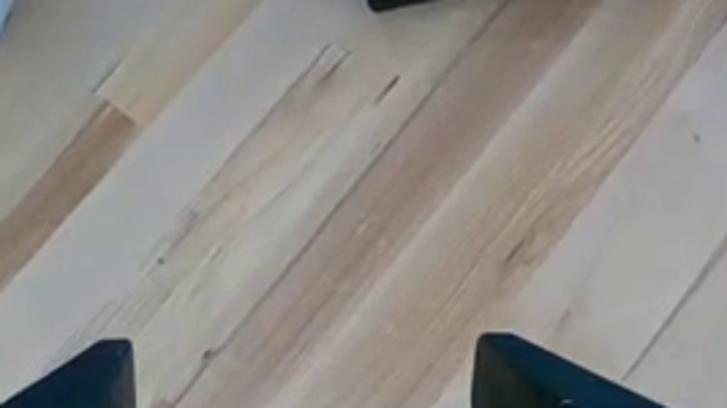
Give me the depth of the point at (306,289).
~0.339 metres
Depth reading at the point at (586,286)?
~0.322 metres
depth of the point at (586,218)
~0.334 metres
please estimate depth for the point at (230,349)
~0.333 metres
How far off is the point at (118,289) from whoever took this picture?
~0.354 metres
